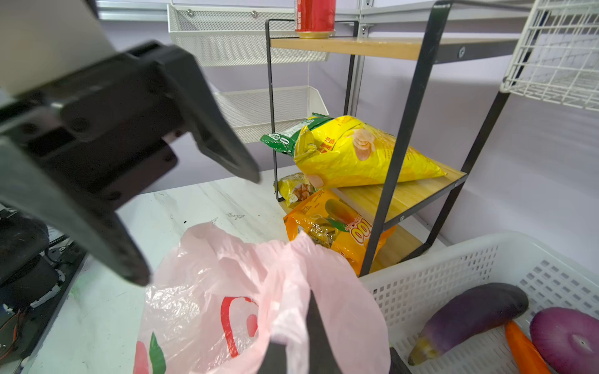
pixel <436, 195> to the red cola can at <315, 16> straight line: 30 cm
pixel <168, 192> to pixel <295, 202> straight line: 38 cm
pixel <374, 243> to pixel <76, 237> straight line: 27 cm
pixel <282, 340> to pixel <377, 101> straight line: 66 cm
